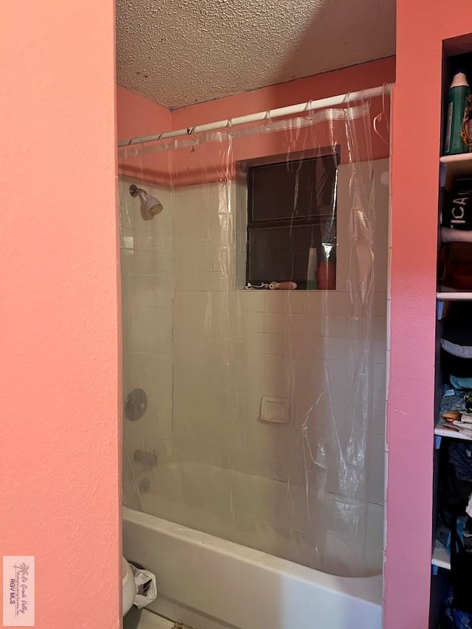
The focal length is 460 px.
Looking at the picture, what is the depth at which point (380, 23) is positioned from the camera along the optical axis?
5.65 ft

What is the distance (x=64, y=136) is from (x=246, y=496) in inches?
77.9

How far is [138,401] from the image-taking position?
2.30m

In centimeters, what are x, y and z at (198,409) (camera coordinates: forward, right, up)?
(225, -19, -47)

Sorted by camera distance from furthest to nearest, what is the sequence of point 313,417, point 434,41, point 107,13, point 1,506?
1. point 313,417
2. point 434,41
3. point 107,13
4. point 1,506

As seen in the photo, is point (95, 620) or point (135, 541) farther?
point (135, 541)

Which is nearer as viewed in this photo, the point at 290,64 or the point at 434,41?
the point at 434,41

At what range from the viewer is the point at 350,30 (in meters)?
1.77

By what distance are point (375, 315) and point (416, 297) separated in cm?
63

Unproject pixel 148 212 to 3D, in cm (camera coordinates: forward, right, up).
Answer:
(230, -44, 52)

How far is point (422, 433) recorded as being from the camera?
1.29 meters

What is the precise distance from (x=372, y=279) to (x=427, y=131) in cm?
61

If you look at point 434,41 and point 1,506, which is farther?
point 434,41

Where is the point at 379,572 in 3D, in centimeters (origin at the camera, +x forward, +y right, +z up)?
(174, 55, -99)

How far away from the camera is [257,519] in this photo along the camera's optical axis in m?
2.07

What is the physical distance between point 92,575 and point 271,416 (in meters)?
1.62

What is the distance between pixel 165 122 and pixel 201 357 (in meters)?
1.35

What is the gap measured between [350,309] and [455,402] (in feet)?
1.81

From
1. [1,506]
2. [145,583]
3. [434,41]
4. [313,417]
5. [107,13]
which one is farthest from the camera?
[313,417]

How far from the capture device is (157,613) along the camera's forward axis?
189cm

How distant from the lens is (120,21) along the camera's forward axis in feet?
5.60

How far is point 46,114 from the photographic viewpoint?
52cm

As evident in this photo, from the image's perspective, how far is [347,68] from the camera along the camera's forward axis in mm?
2061
